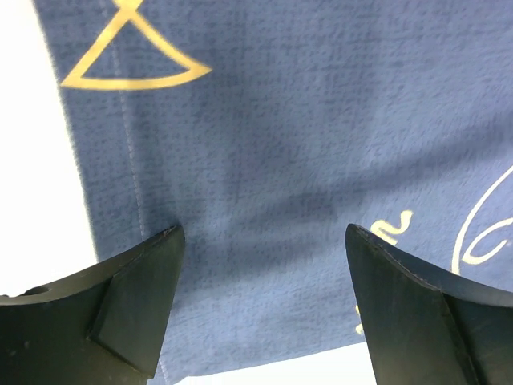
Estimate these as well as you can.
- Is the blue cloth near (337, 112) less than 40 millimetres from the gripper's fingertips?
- no
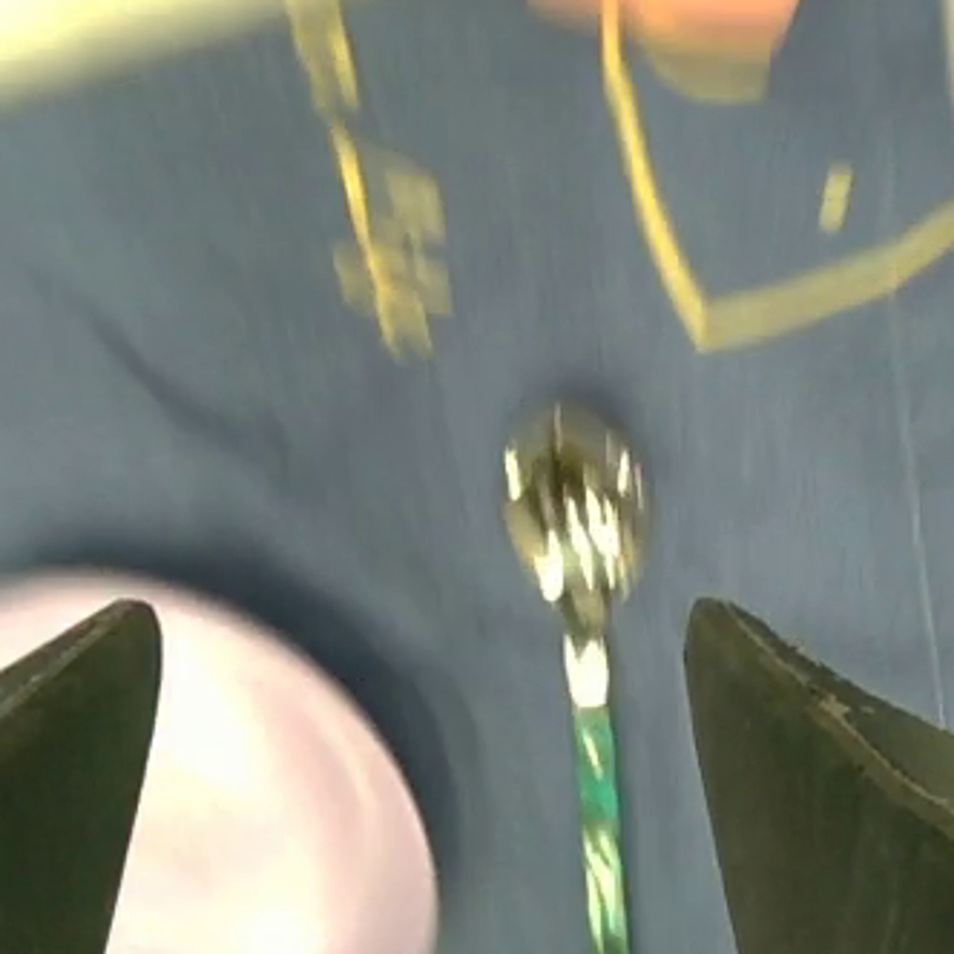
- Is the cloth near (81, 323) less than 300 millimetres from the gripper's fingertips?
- yes
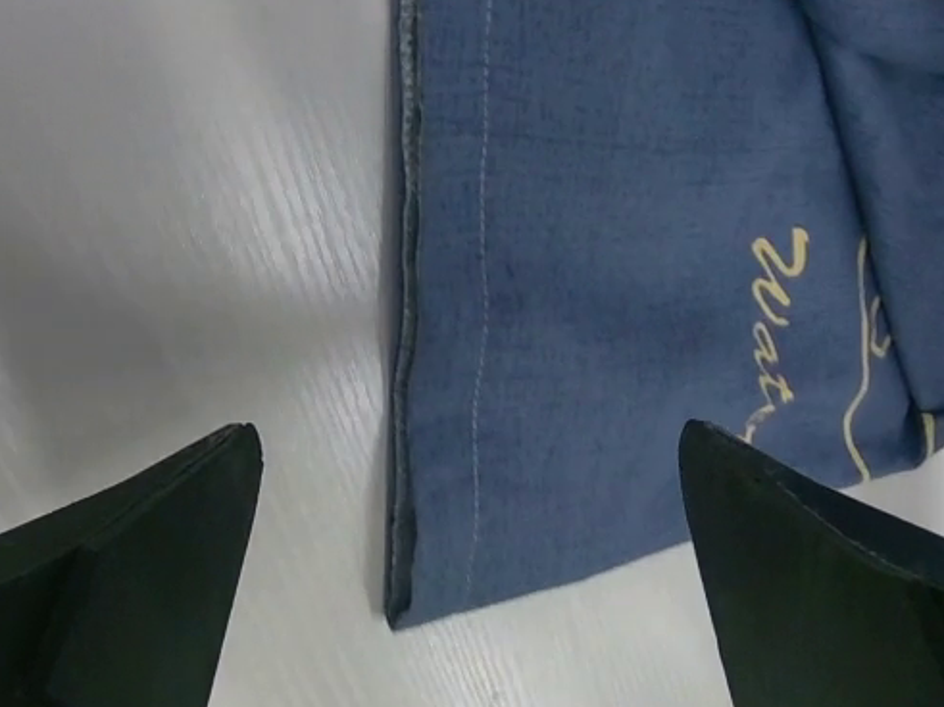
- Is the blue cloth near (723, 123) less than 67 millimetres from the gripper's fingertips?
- no
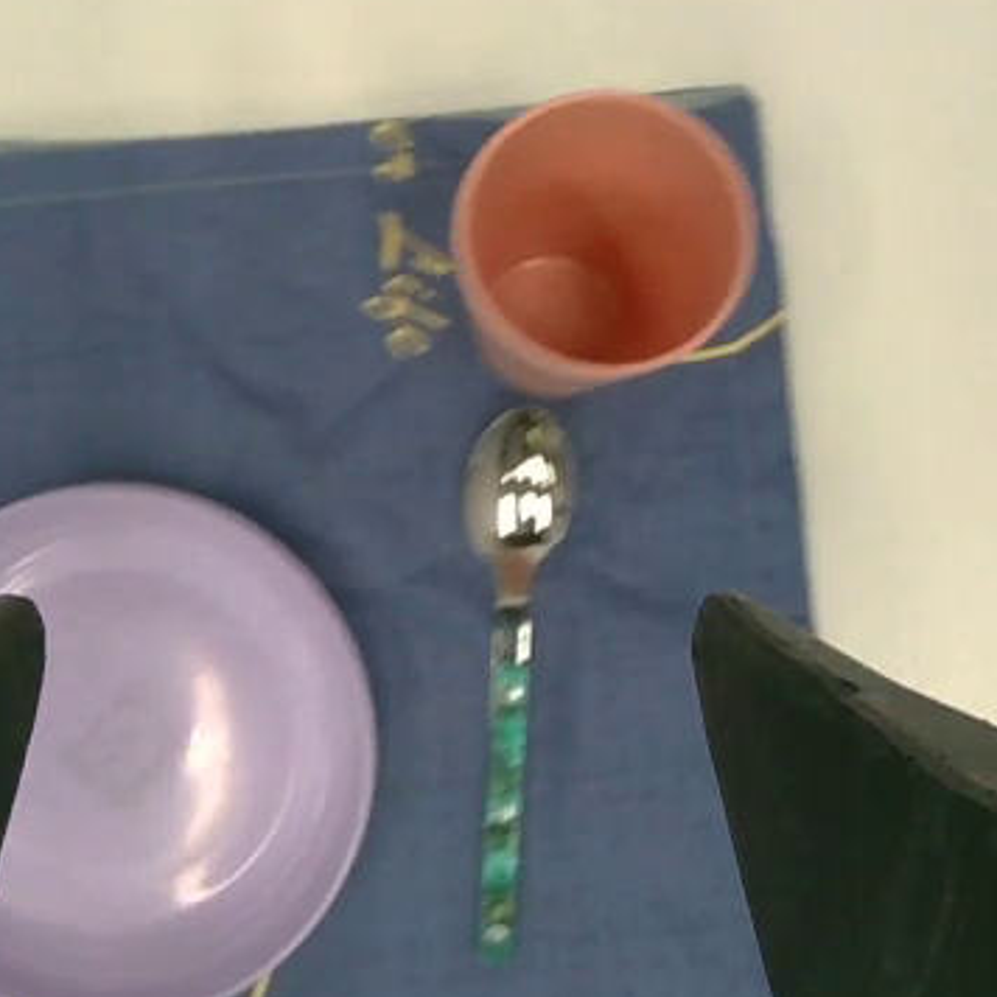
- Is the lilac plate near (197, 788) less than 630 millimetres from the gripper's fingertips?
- yes
